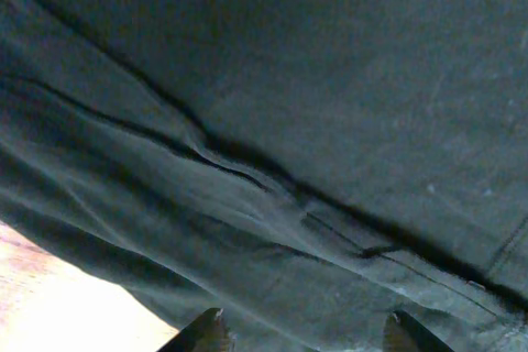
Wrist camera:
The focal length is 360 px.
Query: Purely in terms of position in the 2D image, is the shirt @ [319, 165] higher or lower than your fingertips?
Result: higher
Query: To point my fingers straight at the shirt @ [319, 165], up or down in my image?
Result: up
